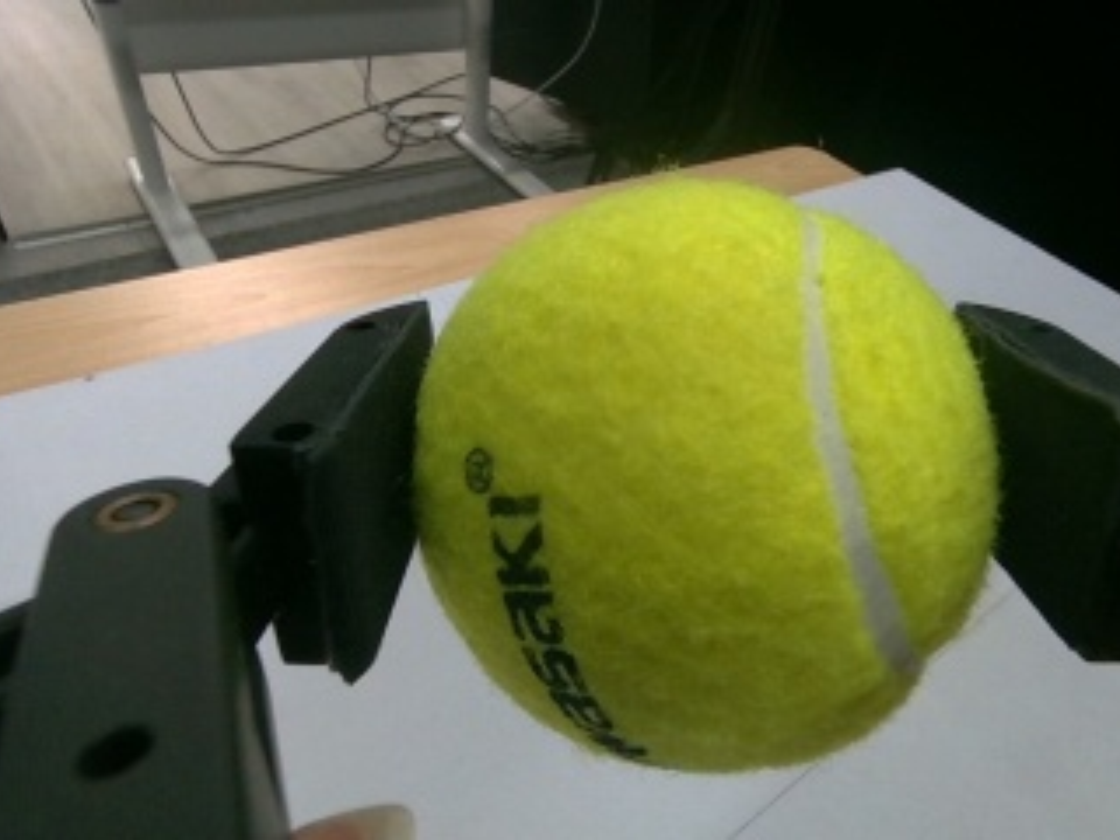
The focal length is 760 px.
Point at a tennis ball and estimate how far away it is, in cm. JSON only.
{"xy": [705, 463], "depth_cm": 5.9}
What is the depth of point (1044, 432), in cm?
8.4
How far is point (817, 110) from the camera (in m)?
1.588
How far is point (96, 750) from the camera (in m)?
0.046
